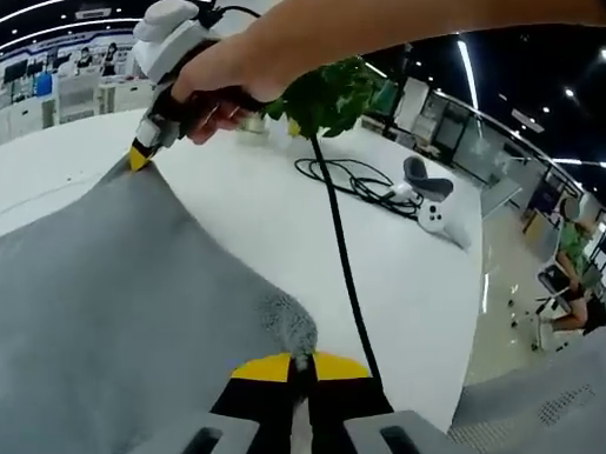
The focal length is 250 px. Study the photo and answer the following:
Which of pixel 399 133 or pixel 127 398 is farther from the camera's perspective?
pixel 399 133

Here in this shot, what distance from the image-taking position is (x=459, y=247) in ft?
1.495

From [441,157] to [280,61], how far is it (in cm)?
665.6

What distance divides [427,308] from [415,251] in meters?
0.133

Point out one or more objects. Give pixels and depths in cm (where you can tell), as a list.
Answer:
- green plant [326,84]: 50.5 cm
- black cable [346,272]
- white table [285,214]: 36.6 cm
- white controller [438,207]: 46.3 cm
- grey towel [97,307]

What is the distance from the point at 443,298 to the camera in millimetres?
299

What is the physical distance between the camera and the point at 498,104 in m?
3.746

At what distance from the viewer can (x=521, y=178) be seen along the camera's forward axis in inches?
157.44

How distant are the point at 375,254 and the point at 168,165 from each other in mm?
392

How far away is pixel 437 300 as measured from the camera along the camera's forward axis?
292 mm

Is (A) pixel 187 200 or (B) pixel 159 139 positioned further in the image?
(A) pixel 187 200

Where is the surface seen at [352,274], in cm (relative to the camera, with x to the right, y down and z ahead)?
(5.9, 5.7, 29.3)

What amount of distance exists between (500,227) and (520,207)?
5.202 ft

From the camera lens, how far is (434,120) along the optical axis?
5372mm

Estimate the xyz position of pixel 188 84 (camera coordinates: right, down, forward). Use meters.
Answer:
(-0.096, -0.121, 0.169)

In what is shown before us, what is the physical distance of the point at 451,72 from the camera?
384.6cm

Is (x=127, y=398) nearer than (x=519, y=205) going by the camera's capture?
Yes

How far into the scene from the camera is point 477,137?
465.4 cm
